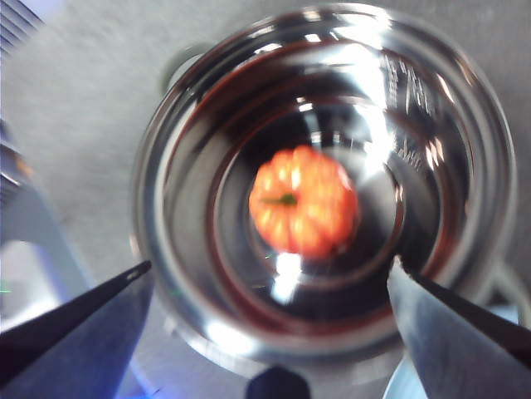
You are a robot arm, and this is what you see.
Q: need width of the pumpkin
A: 7.8 centimetres.
Q: How far are the shiny inner pot at (171, 165) and the pumpkin at (304, 202) from each other?
A: 10.0 centimetres.
